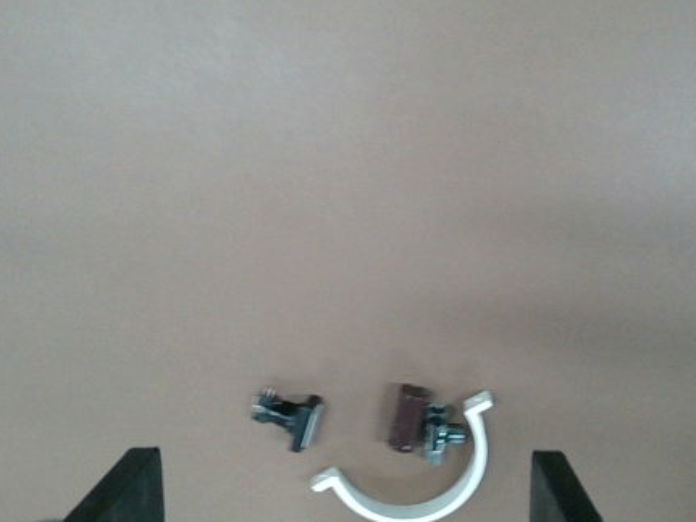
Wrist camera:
What's the distance between the white clip @ 406,505 and point 378,112? Measure in inches.

15.7 inches

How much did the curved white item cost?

Can't tell from the photo

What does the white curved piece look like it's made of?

Probably plastic

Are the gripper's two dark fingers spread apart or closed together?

Spread apart

